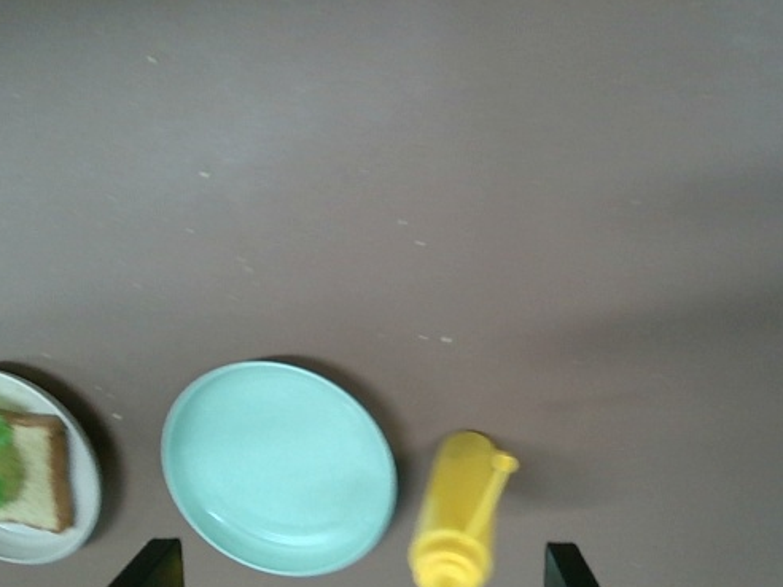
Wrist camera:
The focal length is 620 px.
What's the depth to the bottle? Use a full sentence. The bottle is at a depth of 35.8 cm.
By how much should the gripper move forward to bring its tips level with the plate @ (277,465)? Use a full sentence. In the gripper's forward direction, the gap from the tips to the plate @ (277,465) measures 35.6 cm.
Looking at the image, how far left or right of the fingertips is the bottle? Use a full sentence. The off-center distance of the bottle from the gripper centerline is 3.6 cm right.
hmm, the plate @ (277,465)... left of my hand or right? Use a full sentence. With the gripper as reference, the plate @ (277,465) sits to the left.
